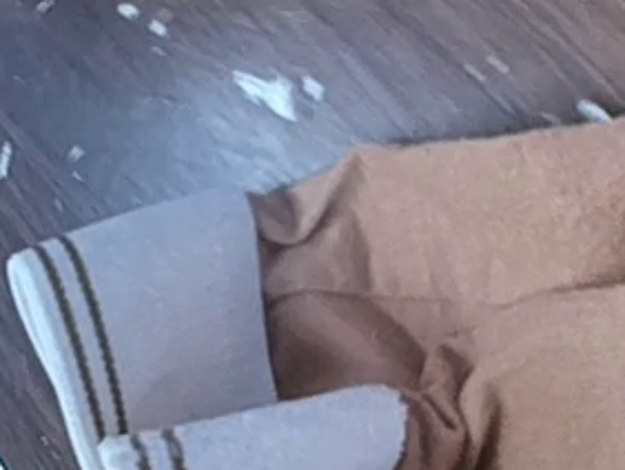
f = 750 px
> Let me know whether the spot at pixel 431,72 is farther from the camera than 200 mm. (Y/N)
N
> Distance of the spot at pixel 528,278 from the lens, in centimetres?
The spot at pixel 528,278 sits about 9.5 cm away.
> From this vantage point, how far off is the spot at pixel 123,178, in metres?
That's 0.130 m.
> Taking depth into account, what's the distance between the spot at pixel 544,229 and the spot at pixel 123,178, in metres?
0.073 m
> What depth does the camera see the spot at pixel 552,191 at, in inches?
3.6 in or so.
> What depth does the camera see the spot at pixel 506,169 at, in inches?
It's roughly 3.8 in from the lens.
